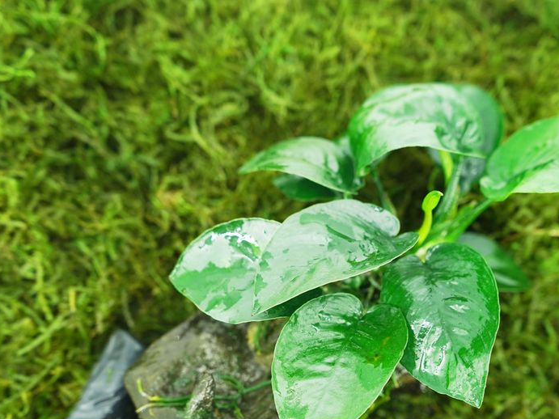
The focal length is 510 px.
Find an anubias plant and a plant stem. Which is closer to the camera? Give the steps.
Anubias plant: pixel (391, 270), depth ≈ 20.3 cm
Plant stem: pixel (451, 227), depth ≈ 24.3 cm
Depths: 20.3 < 24.3
Closer: anubias plant
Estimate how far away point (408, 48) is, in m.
0.325
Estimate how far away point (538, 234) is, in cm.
29.8
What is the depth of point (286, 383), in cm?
17.1
